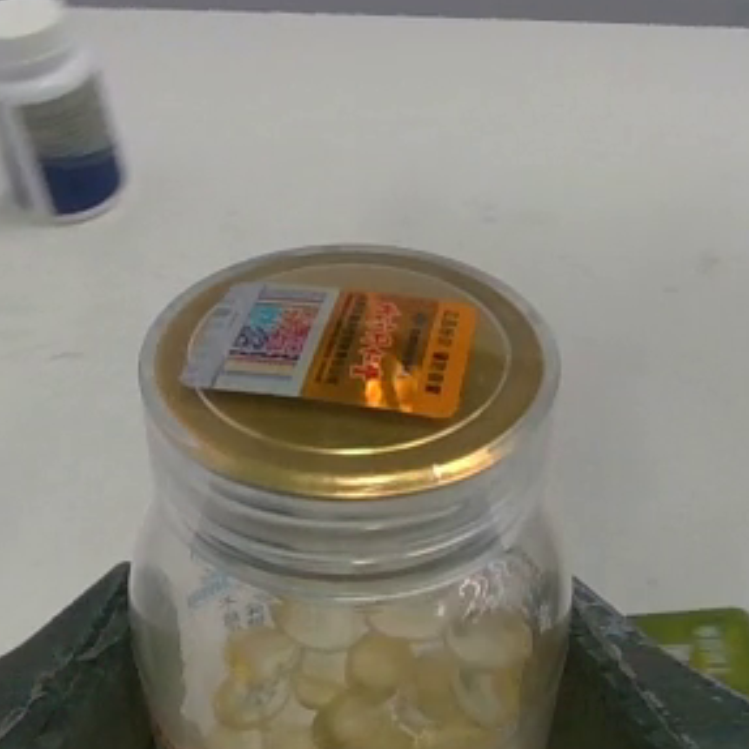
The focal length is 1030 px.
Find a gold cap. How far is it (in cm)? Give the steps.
Pixel: (270, 444)
Opposite edges: (142, 373), (557, 373)
Span in pixels = 557 - 142 = 415 px
True span ~ 3.8 cm
Distance from the camera = focal length * true span / span in pixels = 1030 * 3.8 / 415 = 9.4 cm
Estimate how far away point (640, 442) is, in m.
0.36
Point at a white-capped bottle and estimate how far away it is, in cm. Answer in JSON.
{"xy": [37, 79], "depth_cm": 41.8}
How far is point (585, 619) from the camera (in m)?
0.12
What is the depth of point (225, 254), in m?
0.45
